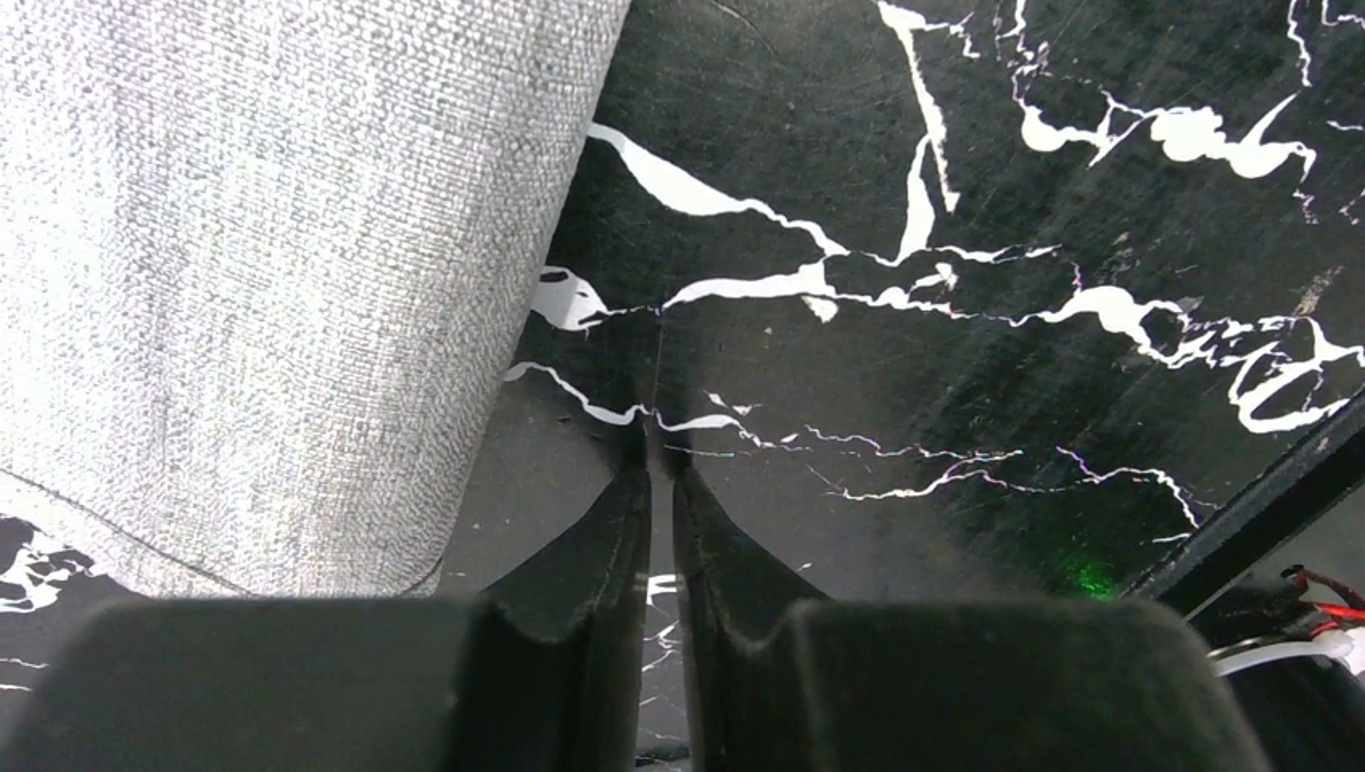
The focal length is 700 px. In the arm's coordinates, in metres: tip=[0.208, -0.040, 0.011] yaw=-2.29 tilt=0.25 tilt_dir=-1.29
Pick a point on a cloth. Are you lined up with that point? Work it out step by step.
Cloth: pixel (287, 164)
Where the gripper would land: (658, 475)
Error right in the picture ≈ -0.050 m
Error up in the picture ≈ 0.074 m
Picture right, in the arm's axes = (cos(yaw), sin(yaw)) = (cos(-2.29), sin(-2.29)) = (-0.659, -0.752)
Picture up, in the arm's axes = (-sin(yaw), cos(yaw)) = (0.752, -0.659)
Move = error right · picture right + error up · picture up = -0.050 · (-0.659, -0.752) + 0.074 · (0.752, -0.659) = (0.089, -0.011) m
Goal = tip + move = (0.208, -0.040) + (0.089, -0.011) = (0.297, -0.051) m
Length of the move = √(0.089² + (-0.011)²) = 0.090 m
Lined up (within 0.02 m)? 0.090 ≥ 0.02, so no
